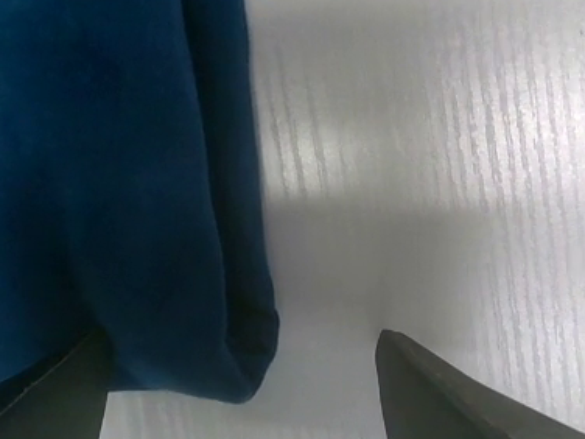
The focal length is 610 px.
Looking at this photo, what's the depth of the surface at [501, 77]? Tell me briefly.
From the viewpoint of this photo, the surface at [501, 77] is 0.148 metres away.
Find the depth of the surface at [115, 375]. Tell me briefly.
The range from the camera to the surface at [115, 375] is 0.145 metres.
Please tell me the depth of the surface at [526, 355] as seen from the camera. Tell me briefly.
The surface at [526, 355] has a depth from the camera of 0.156 metres.
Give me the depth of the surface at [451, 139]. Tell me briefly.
From the viewpoint of this photo, the surface at [451, 139] is 0.150 metres away.
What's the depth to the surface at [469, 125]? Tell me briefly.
The surface at [469, 125] is at a depth of 0.150 metres.
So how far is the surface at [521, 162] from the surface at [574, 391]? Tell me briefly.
Measured in 3D, the distance from the surface at [521, 162] to the surface at [574, 391] is 0.060 metres.
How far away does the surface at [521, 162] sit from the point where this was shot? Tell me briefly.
The distance from the camera to the surface at [521, 162] is 0.149 metres.
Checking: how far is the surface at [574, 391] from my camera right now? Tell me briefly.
The estimated depth of the surface at [574, 391] from the camera is 0.156 metres.
